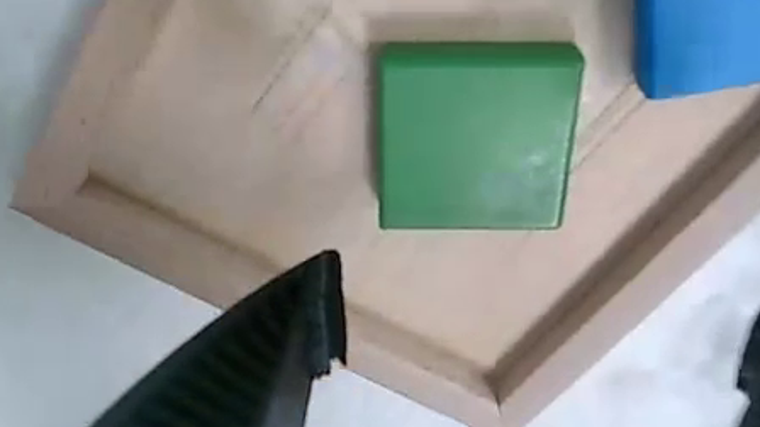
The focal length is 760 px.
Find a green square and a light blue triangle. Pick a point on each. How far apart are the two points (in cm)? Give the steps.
Green square: pixel (479, 133), depth ≈ 14.3 cm
Light blue triangle: pixel (709, 12), depth ≈ 12.9 cm
Difference across the image ≈ 4.2 cm
Depth difference = 14.3 − 12.9 = 1.4 cm
Distance = √(difference across the image² + depth difference²) = √(4.2² + 1.4²) = 4.4 cm
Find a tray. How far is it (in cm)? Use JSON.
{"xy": [124, 19], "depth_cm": 13.6}
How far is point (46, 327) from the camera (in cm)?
17.5
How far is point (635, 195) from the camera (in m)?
0.15
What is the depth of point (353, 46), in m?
0.14
